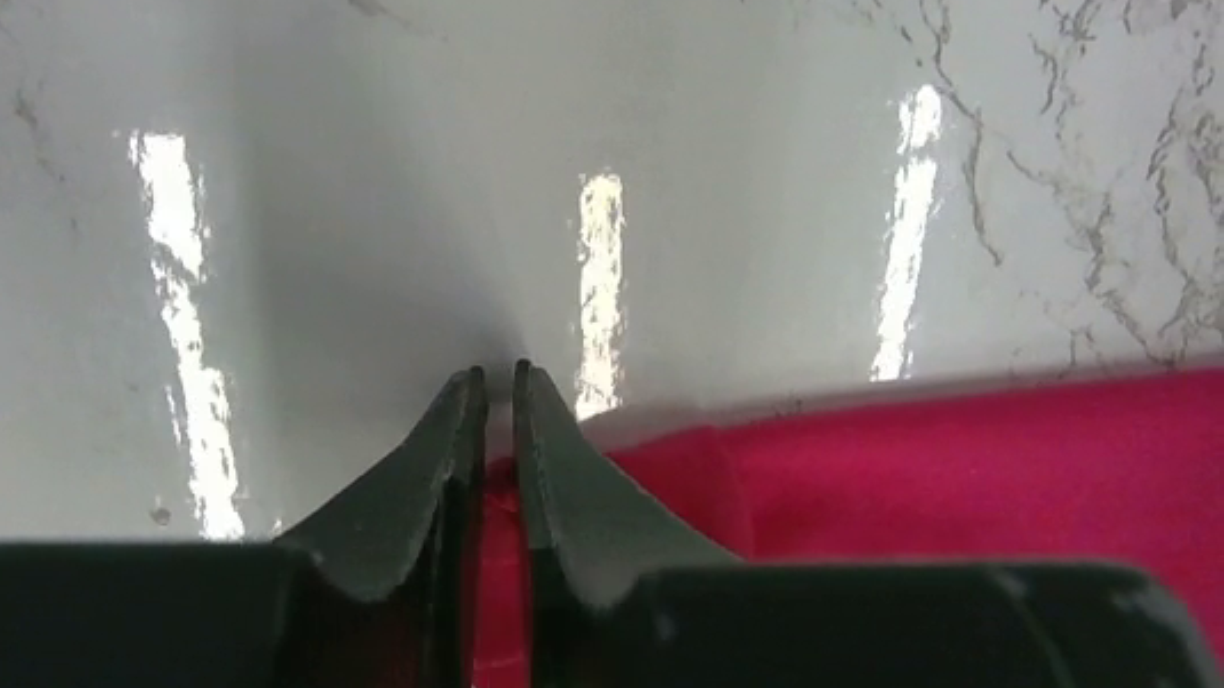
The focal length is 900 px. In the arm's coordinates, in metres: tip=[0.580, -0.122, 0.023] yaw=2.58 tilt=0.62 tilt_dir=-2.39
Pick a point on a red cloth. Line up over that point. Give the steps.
Red cloth: at (1103, 469)
Where the gripper would land: (491, 380)
Offset right in the image ≈ 0.123 m
Offset up in the image ≈ -0.029 m
Image right, in the arm's axes = (cos(yaw), sin(yaw)) = (cos(2.58), sin(2.58)) = (-0.846, 0.533)
Image up, in the arm's axes = (-sin(yaw), cos(yaw)) = (-0.533, -0.846)
Move = offset right * image right + offset up * image up = 0.123 * (-0.846, 0.533) + (-0.029) * (-0.533, -0.846) = (-0.089, 0.090) m
New position = tip + move = (0.580, -0.122) + (-0.089, 0.090) = (0.491, -0.032) m
Length of the move = sqrt((-0.089)^2 + 0.090^2) = 0.127 m
Lined up before the move (within 0.02 m)? 0.127 >= 0.02, so no
